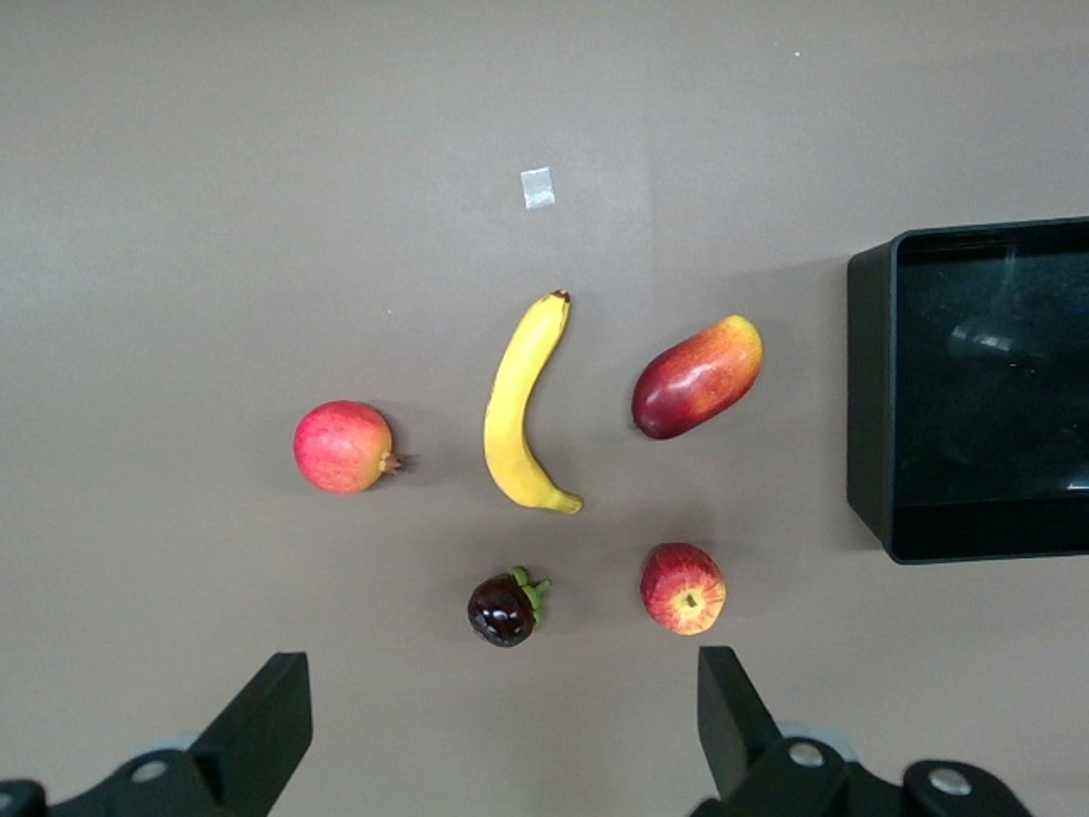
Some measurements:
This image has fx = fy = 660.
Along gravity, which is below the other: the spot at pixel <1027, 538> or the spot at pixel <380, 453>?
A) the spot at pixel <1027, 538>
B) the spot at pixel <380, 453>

B

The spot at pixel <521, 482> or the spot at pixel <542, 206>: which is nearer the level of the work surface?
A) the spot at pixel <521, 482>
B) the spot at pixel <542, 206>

B

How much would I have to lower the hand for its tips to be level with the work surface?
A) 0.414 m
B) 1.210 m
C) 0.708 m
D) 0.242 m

A

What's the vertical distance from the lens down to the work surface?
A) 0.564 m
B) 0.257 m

A

